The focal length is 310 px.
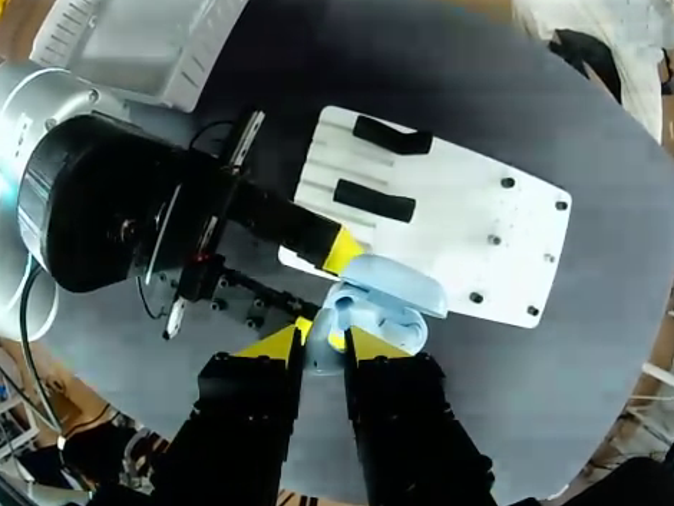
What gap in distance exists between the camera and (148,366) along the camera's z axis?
0.32 m

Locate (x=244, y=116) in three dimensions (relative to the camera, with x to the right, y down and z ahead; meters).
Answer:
(-0.045, -0.065, 0.132)

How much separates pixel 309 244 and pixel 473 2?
1.06 metres

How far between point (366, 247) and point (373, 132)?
0.10 meters

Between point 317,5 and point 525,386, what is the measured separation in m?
0.52

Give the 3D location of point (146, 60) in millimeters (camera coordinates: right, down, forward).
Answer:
(-240, -234, 267)

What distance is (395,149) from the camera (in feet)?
0.85

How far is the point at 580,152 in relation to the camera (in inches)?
10.56

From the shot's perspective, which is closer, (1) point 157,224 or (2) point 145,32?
(1) point 157,224

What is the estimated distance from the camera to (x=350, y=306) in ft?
0.43

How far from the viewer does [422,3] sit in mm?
253

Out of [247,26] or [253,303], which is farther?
[247,26]

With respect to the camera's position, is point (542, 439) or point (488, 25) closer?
point (488, 25)

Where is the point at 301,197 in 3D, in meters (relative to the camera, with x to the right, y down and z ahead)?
(-0.033, -0.052, 0.277)

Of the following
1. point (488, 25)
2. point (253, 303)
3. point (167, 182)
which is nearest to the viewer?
point (167, 182)

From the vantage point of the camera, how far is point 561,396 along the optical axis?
1.009 ft

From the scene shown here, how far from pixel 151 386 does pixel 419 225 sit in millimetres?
384

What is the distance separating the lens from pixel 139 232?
0.11m

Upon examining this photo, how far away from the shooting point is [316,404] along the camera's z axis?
0.31 m

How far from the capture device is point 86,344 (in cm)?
31.8

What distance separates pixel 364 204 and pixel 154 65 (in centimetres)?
31.0

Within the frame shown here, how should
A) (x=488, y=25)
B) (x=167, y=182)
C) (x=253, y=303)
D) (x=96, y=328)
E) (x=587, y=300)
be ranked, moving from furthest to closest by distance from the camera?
(x=96, y=328) > (x=587, y=300) > (x=488, y=25) > (x=253, y=303) > (x=167, y=182)

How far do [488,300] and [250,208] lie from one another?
0.26 m
